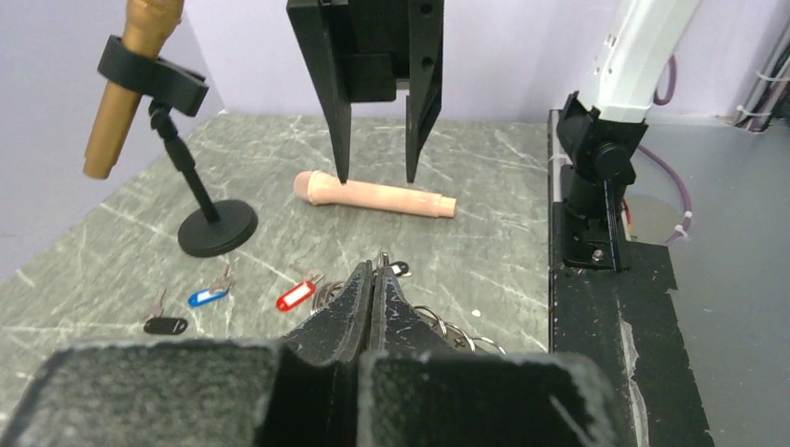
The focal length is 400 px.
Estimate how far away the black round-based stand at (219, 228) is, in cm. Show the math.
Real size ≈ 10.6 cm
Endpoints: (180, 245), (255, 213)
Size in pixels = √((255 - 180)² + (245 - 213)²) = 82 px
Depth = focal length × real size / size in pixels = 400 × 10.6 / 82 = 51.7 cm
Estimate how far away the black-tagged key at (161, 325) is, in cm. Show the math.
Real size ≈ 5.0 cm
Endpoints: (143, 325), (186, 325)
Size in pixels = 186 - 143 = 43 px
Depth = focal length × real size / size in pixels = 400 × 5.0 / 43 = 46.5 cm
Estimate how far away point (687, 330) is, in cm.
38.3
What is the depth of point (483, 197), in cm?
57.2
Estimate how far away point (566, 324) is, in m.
0.40
